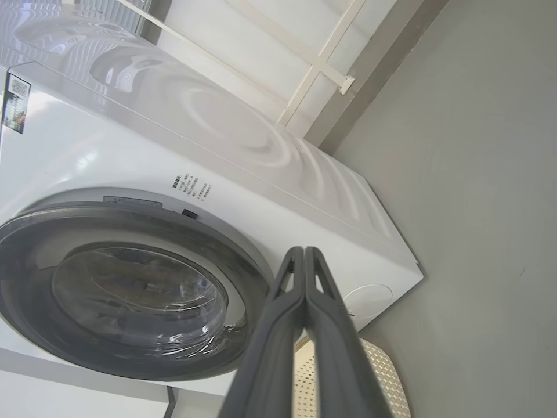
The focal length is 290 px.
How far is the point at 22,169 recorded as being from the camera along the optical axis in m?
0.35

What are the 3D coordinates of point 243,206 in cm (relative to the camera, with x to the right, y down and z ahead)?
(-4.6, -0.3, 39.5)

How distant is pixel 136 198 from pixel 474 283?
524 mm

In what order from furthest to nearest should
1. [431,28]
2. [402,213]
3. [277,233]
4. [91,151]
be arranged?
[431,28], [402,213], [277,233], [91,151]

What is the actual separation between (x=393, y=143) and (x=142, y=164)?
2.209ft

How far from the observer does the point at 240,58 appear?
1020 millimetres

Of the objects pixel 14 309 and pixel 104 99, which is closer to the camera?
pixel 104 99

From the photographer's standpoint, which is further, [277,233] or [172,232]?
[277,233]

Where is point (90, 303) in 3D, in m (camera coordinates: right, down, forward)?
(-0.345, 0.174, 0.534)

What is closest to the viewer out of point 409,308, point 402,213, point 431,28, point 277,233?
point 277,233

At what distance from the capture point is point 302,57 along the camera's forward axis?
102.4cm

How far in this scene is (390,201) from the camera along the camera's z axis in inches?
27.74

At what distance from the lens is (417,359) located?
18.63 inches

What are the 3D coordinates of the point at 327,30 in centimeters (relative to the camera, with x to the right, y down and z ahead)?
(17.9, -64.1, 99.7)

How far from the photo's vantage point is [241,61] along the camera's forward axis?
102.7 cm

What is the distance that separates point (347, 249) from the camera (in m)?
0.45

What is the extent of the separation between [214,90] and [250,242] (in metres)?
0.36

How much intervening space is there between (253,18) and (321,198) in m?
0.76

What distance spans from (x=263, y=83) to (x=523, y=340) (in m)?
1.04

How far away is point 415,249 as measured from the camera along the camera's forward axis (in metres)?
0.57

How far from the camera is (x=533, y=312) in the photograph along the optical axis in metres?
0.35

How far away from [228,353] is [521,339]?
47.3 cm
